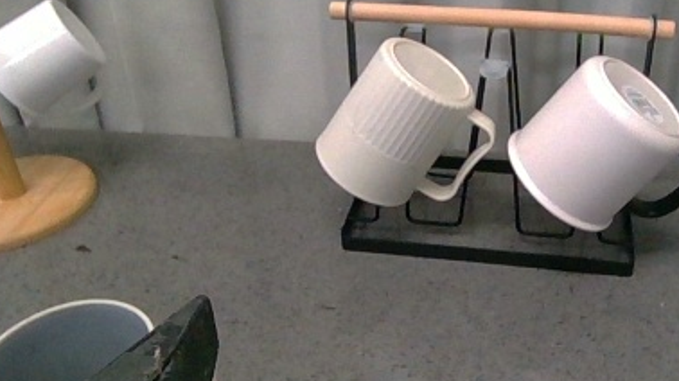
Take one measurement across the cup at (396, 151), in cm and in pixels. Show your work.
Real size ≈ 11.5 cm
Edges: (362, 200), (456, 68)
Size in the image = √((456 − 362)² + (200 − 68)²) = 162 px
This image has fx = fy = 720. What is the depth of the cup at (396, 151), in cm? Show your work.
Depth = focal length × real size ÷ size in the image = 720 × 11.5 ÷ 162 = 51.1 cm
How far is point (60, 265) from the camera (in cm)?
54.8
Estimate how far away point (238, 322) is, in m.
0.493
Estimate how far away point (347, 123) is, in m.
0.499
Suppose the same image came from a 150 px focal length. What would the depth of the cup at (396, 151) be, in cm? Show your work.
Depth = focal length × real size ÷ size in the image = 150 × 11.5 ÷ 162 = 10.6 cm
